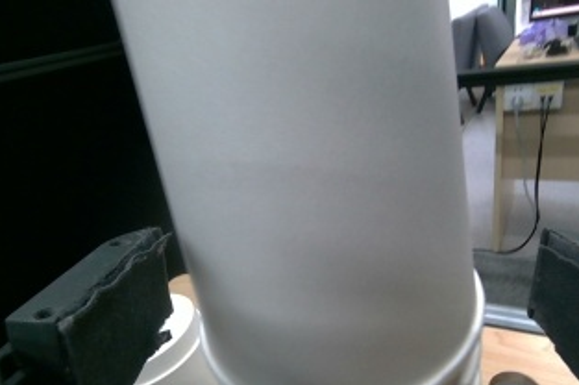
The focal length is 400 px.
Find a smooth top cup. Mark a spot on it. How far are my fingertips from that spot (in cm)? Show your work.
Where the fingertips would meet: pixel (346, 252), depth ≈ 11.2 cm
Smooth top cup: pixel (313, 204), depth ≈ 8.3 cm
Forward = object depth − fingertip depth = 8.3 − 11.2 = -2.9 cm
Right of the fingertips ≈ -0.9 cm
Down from the fingertips ≈ -1.2 cm
Total distance = √(forward² + right² + down²) = √((-2.9)² + (-0.9)² + (-1.2)²) = 3.3 cm
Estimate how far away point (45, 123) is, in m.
1.070
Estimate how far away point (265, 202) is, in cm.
8.4
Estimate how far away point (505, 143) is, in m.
1.442
